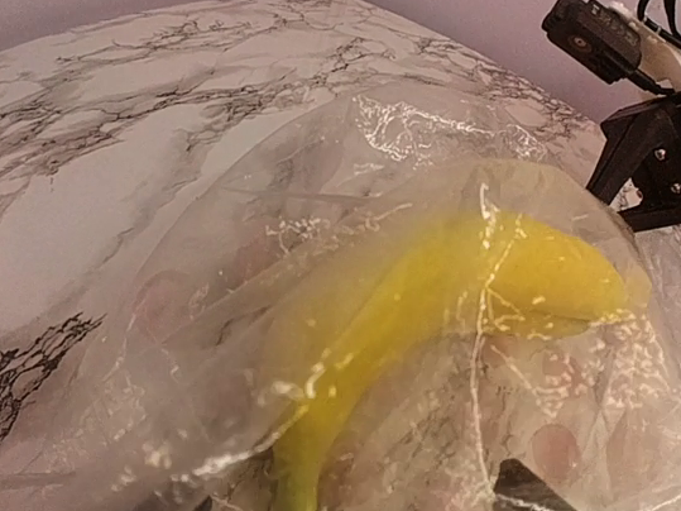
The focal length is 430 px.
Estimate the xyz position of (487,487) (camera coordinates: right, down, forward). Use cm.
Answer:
(5.2, 8.3, 13.1)

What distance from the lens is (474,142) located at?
0.307 metres

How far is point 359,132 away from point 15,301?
219 mm

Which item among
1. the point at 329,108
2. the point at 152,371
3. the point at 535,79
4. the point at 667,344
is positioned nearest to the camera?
the point at 152,371

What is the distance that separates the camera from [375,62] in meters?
0.379

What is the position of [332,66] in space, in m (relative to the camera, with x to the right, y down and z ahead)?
(-0.007, -0.164, 0.346)

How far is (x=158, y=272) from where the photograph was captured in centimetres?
16.1

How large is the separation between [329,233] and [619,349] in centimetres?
16.5

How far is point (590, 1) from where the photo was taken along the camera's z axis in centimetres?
16.8

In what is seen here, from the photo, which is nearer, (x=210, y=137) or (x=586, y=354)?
(x=586, y=354)

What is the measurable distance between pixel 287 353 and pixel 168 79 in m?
0.235

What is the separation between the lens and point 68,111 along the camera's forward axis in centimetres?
22.3

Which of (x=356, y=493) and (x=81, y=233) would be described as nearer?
(x=356, y=493)

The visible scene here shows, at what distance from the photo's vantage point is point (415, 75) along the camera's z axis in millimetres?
380

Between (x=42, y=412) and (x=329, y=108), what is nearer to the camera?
(x=42, y=412)

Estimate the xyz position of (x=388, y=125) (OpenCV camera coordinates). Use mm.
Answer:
(33, -90, 285)

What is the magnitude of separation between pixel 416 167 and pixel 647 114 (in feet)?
0.466

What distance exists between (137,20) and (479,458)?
450mm

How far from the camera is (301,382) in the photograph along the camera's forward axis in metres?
0.131

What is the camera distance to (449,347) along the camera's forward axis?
6.42 inches

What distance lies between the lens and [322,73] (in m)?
0.329

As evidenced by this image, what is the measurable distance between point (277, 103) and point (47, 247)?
17.9 cm

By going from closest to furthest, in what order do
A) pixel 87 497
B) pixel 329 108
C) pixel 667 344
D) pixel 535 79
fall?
pixel 87 497, pixel 667 344, pixel 329 108, pixel 535 79
